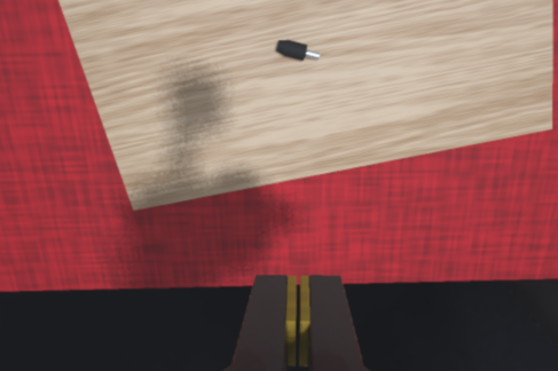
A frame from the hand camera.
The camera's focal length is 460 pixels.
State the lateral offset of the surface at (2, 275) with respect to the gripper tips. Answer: 26.3 cm left
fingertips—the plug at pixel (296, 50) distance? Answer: 24.5 cm
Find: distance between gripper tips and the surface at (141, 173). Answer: 28.6 cm
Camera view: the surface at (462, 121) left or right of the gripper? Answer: right
